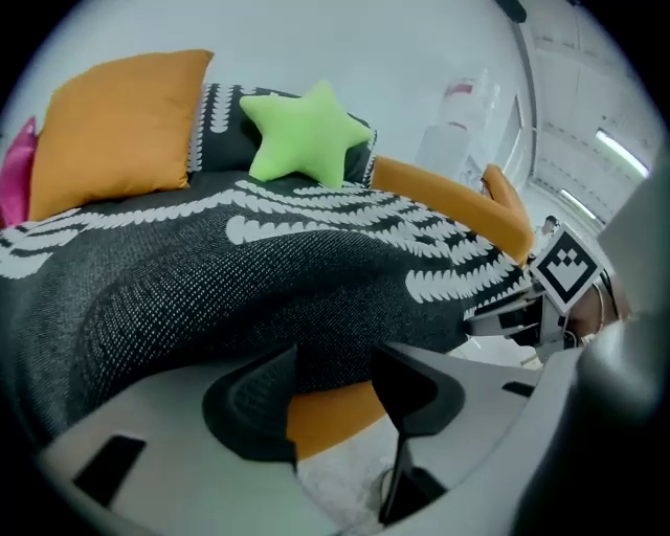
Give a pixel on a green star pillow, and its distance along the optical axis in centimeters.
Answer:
[305,131], 30.6 centimeters

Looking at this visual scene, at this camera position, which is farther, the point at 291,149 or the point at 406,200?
the point at 406,200

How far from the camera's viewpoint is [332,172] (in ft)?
1.28

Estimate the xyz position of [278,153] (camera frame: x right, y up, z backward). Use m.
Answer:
(-0.129, 0.266, -0.317)

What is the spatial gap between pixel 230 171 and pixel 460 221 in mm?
620

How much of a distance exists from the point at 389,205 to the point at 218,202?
0.38 m

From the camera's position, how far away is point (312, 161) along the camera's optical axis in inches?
14.07

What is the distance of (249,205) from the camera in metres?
0.18

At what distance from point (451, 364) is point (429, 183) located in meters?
0.51

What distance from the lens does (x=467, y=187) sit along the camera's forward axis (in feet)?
1.07

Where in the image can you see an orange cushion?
(110, 120)

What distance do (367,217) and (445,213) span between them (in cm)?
26.1

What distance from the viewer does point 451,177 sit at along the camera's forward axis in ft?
1.99

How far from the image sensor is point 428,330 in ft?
0.52

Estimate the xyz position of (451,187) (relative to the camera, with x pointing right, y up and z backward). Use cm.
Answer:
(32.2, 21.5, -35.0)

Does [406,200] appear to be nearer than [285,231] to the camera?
No

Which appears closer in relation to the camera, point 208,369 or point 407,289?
point 208,369

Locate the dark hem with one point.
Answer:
[262,282]

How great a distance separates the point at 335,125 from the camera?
325mm

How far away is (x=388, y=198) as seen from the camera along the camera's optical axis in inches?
16.23
